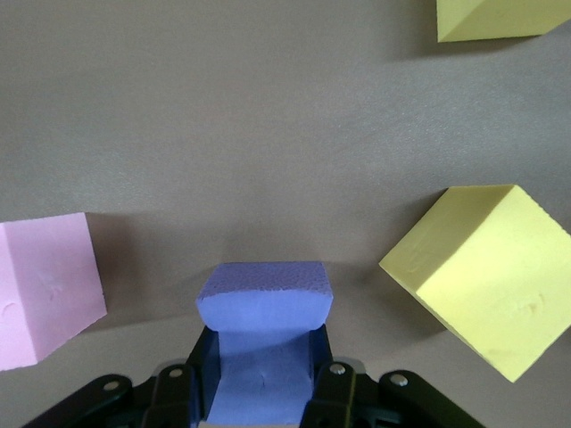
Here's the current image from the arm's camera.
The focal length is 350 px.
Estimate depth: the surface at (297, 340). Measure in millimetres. 145
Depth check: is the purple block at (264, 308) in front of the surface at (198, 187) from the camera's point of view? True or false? True.
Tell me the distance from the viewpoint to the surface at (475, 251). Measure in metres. 0.143
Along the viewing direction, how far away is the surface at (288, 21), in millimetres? 194
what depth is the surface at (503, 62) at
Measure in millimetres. 196
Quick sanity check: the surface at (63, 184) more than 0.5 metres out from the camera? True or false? False.
